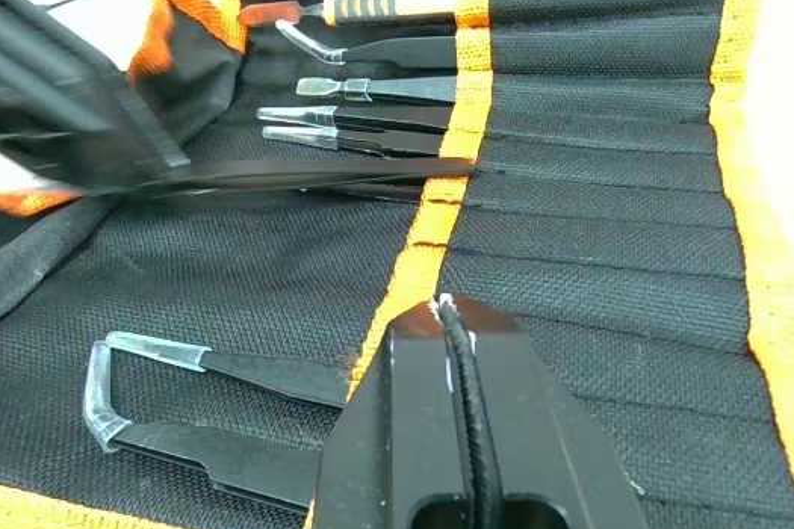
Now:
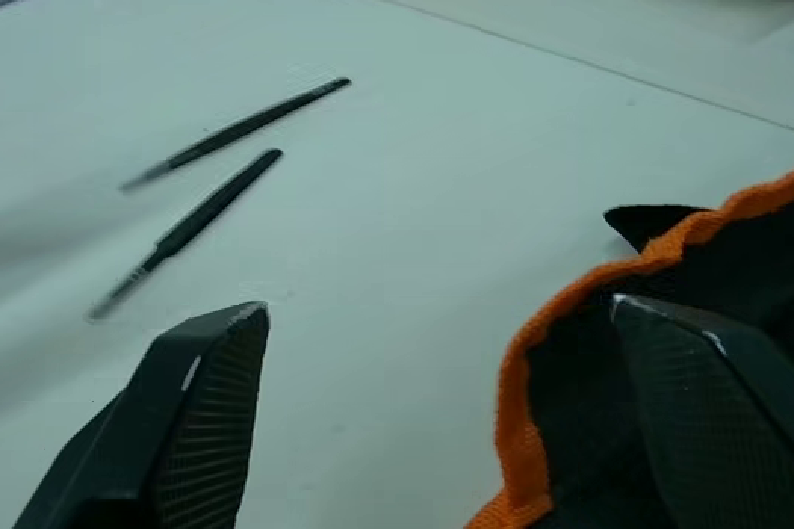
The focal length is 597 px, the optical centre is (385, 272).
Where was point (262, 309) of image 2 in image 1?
on the gripper
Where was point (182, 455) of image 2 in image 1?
on the gripper
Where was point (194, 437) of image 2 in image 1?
on the gripper
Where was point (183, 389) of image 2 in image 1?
on the gripper
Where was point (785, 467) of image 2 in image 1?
on the gripper
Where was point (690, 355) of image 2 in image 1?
on the gripper
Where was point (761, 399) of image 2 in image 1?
on the gripper
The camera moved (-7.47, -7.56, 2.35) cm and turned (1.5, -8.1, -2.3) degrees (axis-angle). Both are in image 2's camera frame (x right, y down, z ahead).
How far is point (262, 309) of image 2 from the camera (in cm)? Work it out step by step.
Match in image 1: it moves with the camera, so can't triangulate
Estimated depth ≈ 10.1 cm
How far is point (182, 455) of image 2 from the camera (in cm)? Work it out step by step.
Match in image 1: it moves with the camera, so can't triangulate
Estimated depth ≈ 6.3 cm
